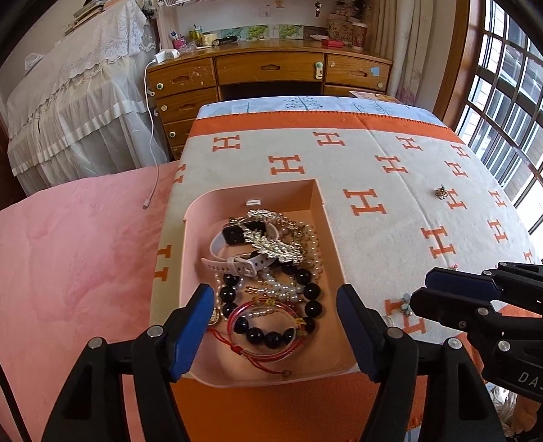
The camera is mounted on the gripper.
> How much distance separates the camera from pixel column 439, row 151?
a. 61 cm b. 35 cm c. 20 cm
b.
> 50 cm — is pixel column 226, row 94 closer than that to the camera?
a. No b. Yes
a.
> Is pixel column 180, row 141 more in the foreground than pixel column 149, row 222?
a. Yes b. No
b.
